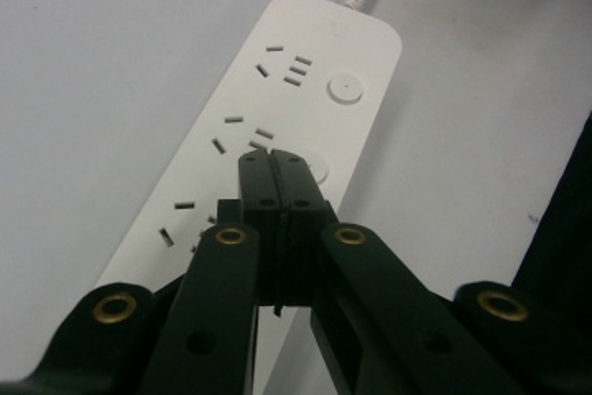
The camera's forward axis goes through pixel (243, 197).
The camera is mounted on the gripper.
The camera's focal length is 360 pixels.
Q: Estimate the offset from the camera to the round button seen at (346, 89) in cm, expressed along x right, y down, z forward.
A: (4.5, -4.7, 15.5)
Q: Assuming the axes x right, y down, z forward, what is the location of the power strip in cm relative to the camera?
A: (2.4, -4.4, 15.6)
